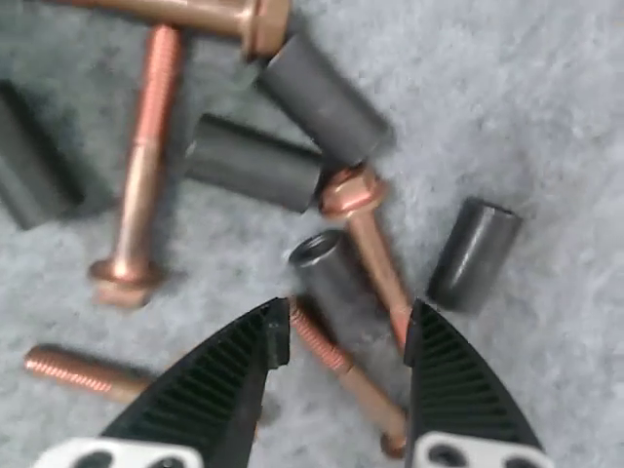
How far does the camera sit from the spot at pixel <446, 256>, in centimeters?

14.1

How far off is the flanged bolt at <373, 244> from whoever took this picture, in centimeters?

13.3

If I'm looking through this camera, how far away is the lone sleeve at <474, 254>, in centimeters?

13.5

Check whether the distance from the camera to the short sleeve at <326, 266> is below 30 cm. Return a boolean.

true

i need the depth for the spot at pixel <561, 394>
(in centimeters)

17.9

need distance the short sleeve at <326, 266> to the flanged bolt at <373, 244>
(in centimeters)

1.7

